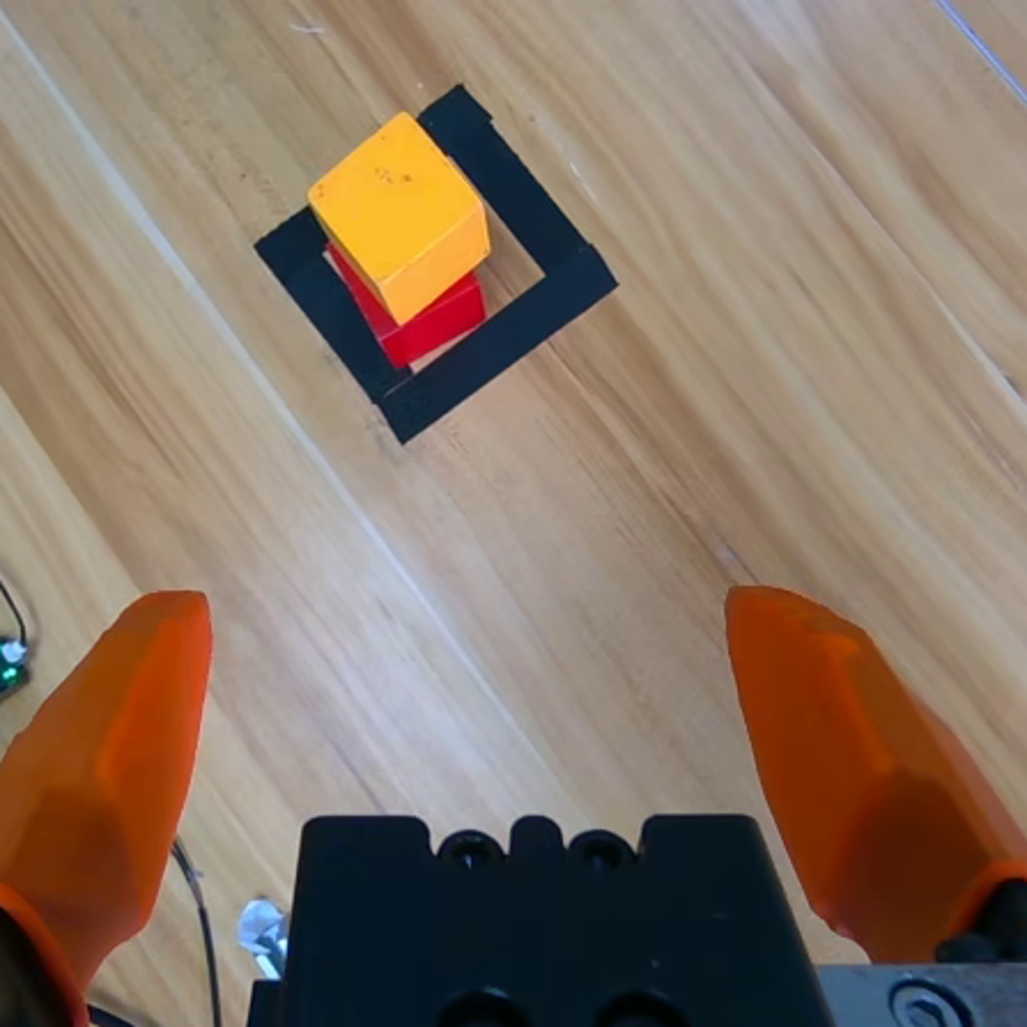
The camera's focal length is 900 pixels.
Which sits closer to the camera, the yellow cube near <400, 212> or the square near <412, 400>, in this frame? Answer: the yellow cube
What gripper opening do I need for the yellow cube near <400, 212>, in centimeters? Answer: 4 centimeters
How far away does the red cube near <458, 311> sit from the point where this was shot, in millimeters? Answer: 327 millimeters
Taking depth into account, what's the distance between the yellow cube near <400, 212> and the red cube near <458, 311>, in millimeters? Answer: 62 millimeters
